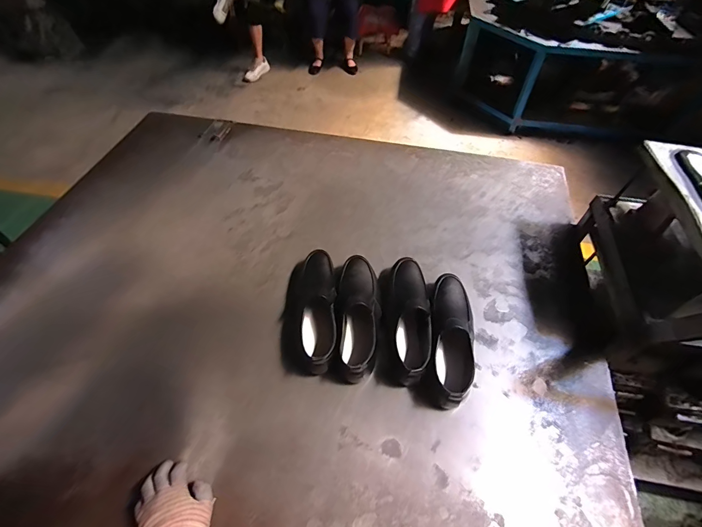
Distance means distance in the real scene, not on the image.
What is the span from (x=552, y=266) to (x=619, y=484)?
1.541ft

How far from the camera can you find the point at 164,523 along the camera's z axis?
529 millimetres

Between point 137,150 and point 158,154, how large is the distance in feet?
0.266

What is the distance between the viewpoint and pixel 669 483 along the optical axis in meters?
1.175

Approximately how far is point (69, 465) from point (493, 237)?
3.397 ft

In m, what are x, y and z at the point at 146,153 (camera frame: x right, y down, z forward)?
(-0.674, -0.361, 1.162)

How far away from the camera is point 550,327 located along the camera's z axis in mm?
799

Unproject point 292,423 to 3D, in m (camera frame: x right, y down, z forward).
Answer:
(-0.110, 0.302, 0.667)

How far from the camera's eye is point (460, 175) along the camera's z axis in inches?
43.45

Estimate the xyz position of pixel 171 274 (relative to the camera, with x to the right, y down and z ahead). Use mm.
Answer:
(-440, 27, 864)

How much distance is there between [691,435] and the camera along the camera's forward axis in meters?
1.094

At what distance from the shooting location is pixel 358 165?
3.662ft

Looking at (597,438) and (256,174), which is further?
(256,174)

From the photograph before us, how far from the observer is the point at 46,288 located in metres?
0.833

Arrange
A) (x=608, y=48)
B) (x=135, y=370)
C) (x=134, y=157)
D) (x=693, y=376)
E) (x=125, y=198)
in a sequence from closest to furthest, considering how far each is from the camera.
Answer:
(x=135, y=370), (x=693, y=376), (x=125, y=198), (x=134, y=157), (x=608, y=48)

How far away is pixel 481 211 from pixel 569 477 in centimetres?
65.6

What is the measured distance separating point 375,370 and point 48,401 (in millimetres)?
654

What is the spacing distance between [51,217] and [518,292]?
125.5cm

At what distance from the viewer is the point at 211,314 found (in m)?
0.812

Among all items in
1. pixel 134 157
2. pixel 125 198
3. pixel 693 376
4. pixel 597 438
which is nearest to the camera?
pixel 597 438

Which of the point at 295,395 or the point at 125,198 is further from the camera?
the point at 125,198

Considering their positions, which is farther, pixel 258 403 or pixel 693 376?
pixel 693 376

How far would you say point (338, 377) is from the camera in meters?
0.719
